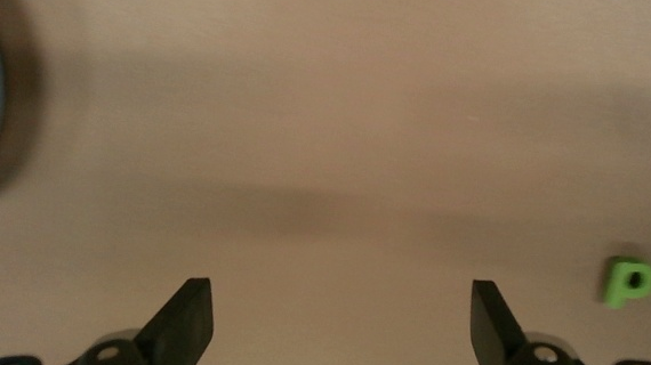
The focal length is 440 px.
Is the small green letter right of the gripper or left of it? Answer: right
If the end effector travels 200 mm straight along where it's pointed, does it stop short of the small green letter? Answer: No
